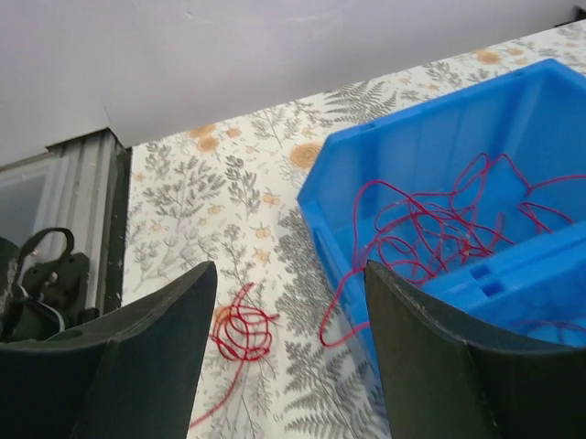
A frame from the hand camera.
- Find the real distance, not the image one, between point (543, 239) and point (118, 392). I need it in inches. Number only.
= 8.6
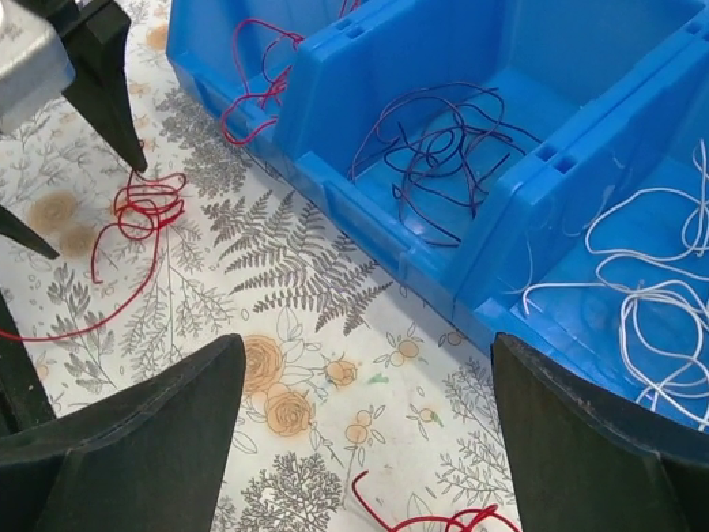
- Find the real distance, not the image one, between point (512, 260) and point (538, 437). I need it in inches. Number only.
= 6.8
